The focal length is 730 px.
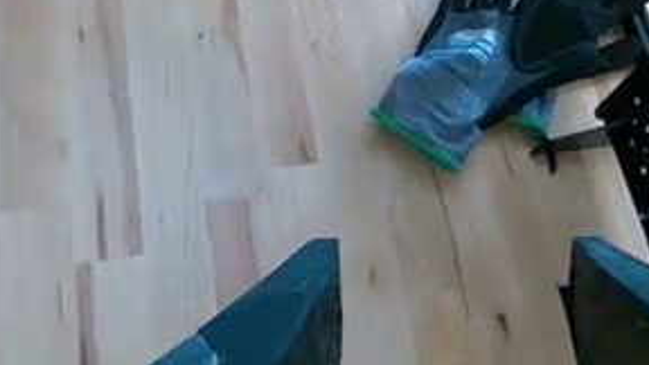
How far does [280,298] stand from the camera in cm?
8.4

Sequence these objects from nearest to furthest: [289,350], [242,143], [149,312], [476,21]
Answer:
1. [289,350]
2. [149,312]
3. [242,143]
4. [476,21]

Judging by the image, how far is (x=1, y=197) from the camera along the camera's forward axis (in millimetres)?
501

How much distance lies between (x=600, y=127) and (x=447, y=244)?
17.0 cm

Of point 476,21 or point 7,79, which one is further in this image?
point 476,21

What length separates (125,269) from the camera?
19.63 inches

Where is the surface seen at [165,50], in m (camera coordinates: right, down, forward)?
(-0.120, -0.101, 0.566)

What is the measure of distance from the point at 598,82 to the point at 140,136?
38.9 cm

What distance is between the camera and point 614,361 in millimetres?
86

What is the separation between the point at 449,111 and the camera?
0.55 m

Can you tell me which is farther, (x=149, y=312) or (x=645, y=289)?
(x=149, y=312)

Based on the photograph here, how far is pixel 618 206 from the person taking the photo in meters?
0.59

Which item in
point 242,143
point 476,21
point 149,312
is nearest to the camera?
point 149,312

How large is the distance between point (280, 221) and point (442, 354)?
0.15m

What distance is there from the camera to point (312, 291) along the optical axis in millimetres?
86

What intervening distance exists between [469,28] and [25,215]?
367mm

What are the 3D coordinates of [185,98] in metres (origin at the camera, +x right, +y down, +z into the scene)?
(-0.102, -0.064, 0.554)

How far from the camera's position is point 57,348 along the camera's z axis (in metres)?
0.47

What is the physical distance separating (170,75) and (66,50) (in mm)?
76

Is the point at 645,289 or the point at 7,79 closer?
the point at 645,289

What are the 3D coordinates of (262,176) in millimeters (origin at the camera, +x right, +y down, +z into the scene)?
(-44, -5, 541)

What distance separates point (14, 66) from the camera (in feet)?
1.76

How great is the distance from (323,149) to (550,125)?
0.643 ft
